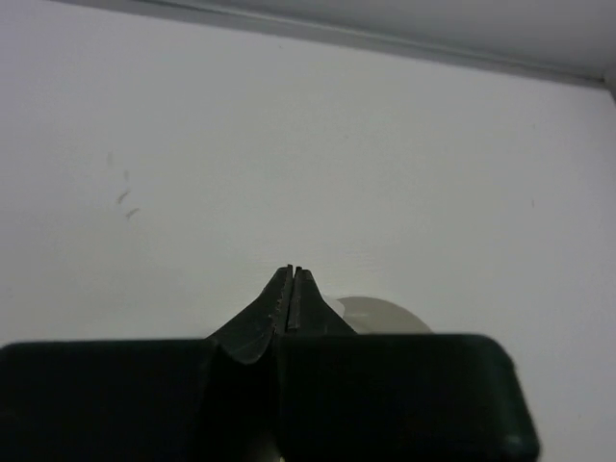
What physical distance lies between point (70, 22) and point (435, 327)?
469mm

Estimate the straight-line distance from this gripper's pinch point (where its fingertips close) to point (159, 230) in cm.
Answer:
21.3

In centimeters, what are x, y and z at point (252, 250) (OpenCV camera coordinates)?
(-5.3, 1.7, 34.0)

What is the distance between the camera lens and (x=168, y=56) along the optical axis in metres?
0.390

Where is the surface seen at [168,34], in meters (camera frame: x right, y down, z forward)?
(-0.153, -0.211, 0.401)

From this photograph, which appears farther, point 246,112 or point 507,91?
point 507,91

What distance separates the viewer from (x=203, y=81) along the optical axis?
39.2 centimetres

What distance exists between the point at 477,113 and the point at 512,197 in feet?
0.418

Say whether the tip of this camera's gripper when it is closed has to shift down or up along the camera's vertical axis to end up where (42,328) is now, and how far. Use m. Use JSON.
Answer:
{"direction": "down", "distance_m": 0.052}

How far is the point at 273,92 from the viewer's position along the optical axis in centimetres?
41.4

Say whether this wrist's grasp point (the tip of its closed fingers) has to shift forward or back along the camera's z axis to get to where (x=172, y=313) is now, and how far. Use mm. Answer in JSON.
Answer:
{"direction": "forward", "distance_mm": 151}

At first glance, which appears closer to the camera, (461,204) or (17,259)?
(17,259)

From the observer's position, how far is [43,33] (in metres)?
0.357

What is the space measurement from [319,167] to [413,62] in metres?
0.236

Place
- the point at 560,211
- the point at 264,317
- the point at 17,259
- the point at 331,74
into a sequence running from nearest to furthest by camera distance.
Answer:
1. the point at 264,317
2. the point at 17,259
3. the point at 331,74
4. the point at 560,211

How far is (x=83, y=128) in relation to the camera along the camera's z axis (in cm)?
33.4

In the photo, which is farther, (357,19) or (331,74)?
(357,19)

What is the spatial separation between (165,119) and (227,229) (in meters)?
0.126

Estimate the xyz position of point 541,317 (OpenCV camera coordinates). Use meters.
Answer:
(0.254, 0.095, 0.414)

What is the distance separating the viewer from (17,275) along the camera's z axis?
0.277m

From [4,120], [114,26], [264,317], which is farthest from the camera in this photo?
[114,26]

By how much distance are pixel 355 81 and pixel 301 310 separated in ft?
1.374

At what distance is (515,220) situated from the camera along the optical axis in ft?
1.497

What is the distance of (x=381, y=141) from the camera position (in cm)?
43.6

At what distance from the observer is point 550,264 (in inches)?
17.63

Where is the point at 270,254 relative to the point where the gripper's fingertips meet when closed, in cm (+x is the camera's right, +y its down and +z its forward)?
(-3.0, 0.3, 19.5)

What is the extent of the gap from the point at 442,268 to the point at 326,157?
0.170 metres
